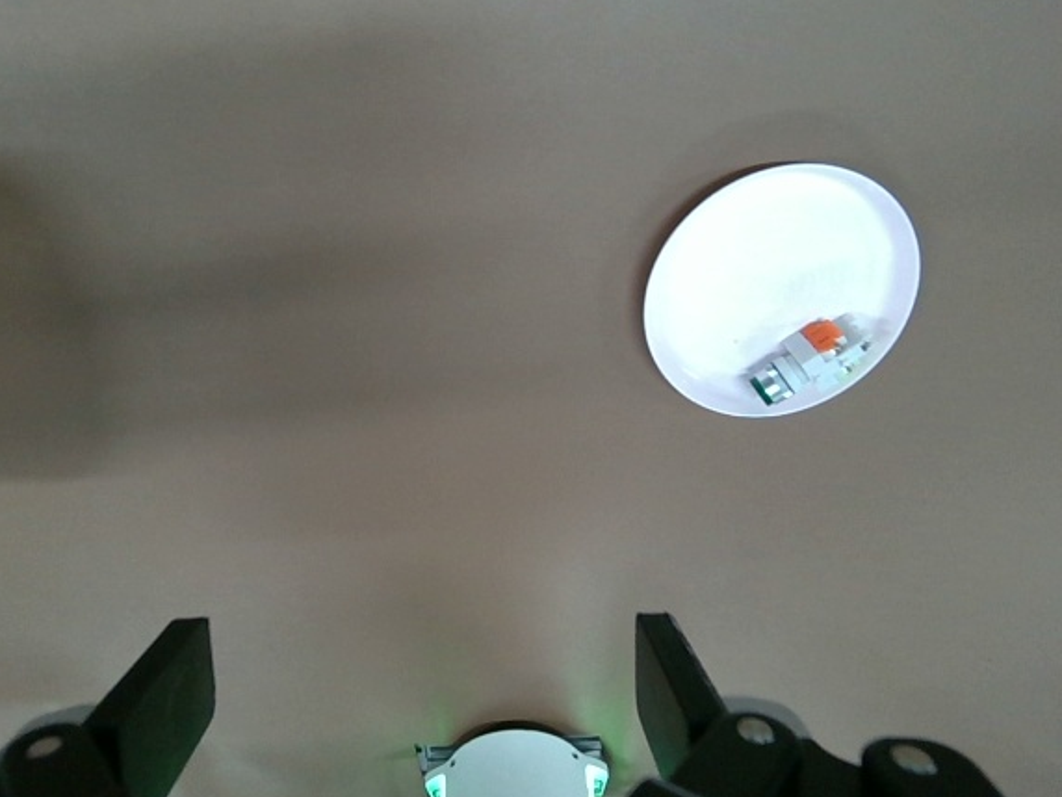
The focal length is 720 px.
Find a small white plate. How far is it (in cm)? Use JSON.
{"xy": [795, 244], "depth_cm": 48.3}
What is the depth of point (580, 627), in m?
0.65
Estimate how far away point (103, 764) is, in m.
0.10
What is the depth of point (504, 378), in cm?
53.3
